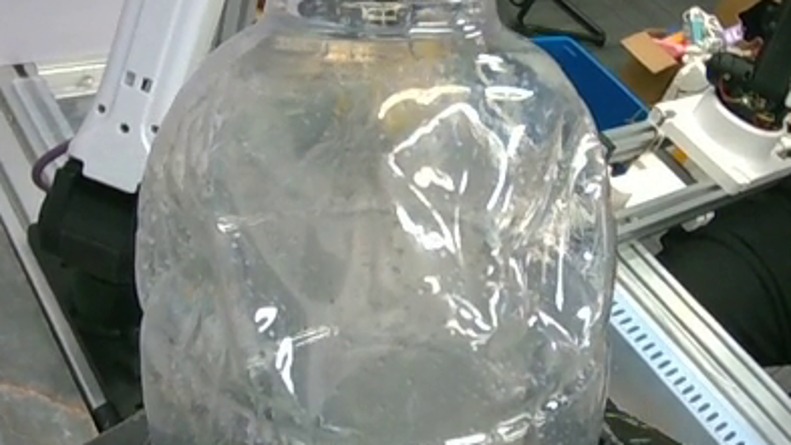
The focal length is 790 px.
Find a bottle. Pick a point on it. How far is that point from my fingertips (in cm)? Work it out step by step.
Where the fingertips would meet: pixel (387, 359), depth: about 14.9 cm
Bottle: pixel (377, 262), depth: about 7.6 cm
Forward = object depth - fingertip depth = 7.6 - 14.9 = -7.3 cm
Right of the fingertips: about 0.0 cm
Down from the fingertips: about -1.8 cm
Total distance = sqrt(forward^2 + right^2 + down^2) = sqrt((-7.3)^2 + 0.0^2 + (-1.8)^2) = 7.5 cm
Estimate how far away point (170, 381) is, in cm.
8.6
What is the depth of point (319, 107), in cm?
8.0
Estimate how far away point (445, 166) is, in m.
0.078
